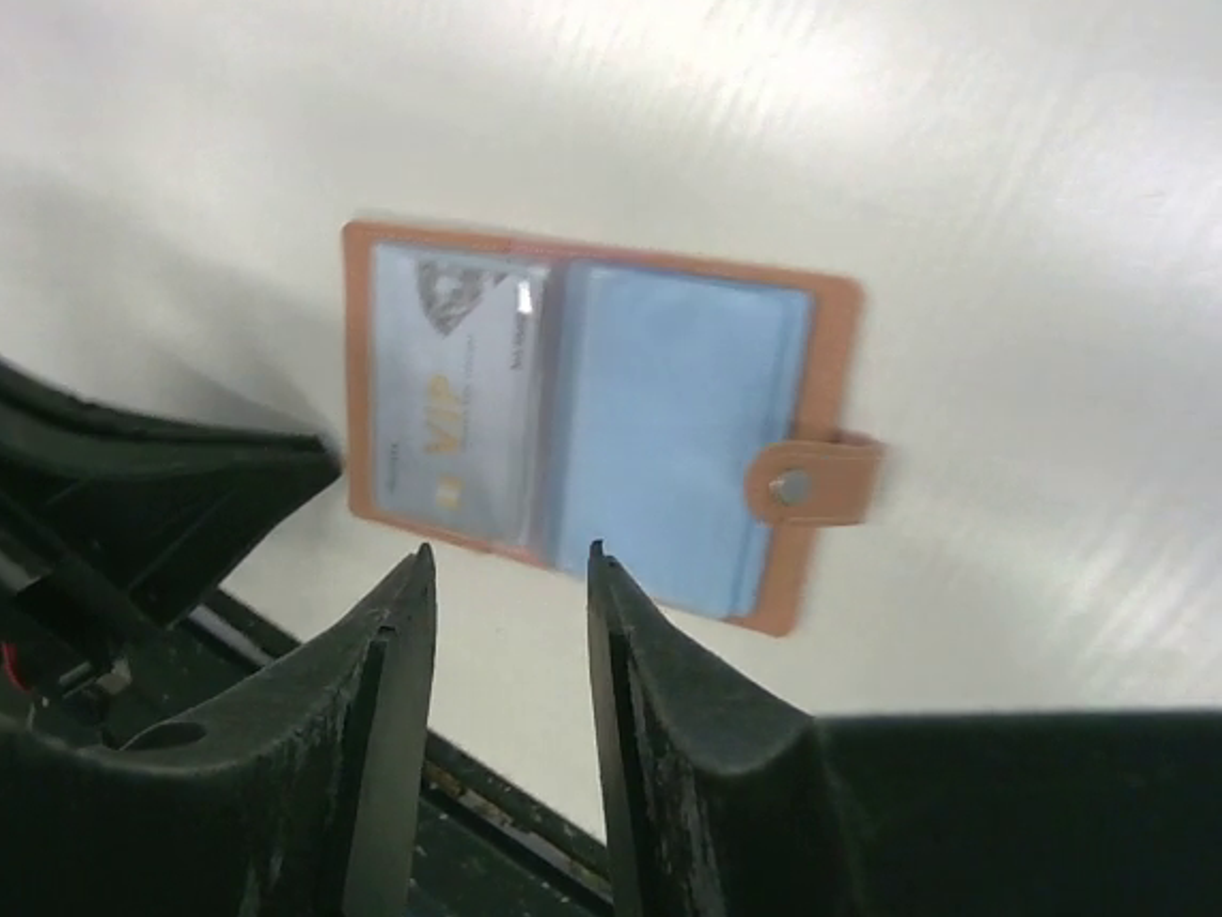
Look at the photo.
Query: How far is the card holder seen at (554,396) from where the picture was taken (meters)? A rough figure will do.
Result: Roughly 0.25 meters.
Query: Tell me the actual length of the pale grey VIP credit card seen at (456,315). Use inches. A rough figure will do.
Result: Probably 4 inches.
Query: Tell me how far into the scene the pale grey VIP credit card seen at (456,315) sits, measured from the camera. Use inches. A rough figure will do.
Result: It's roughly 10 inches from the lens.
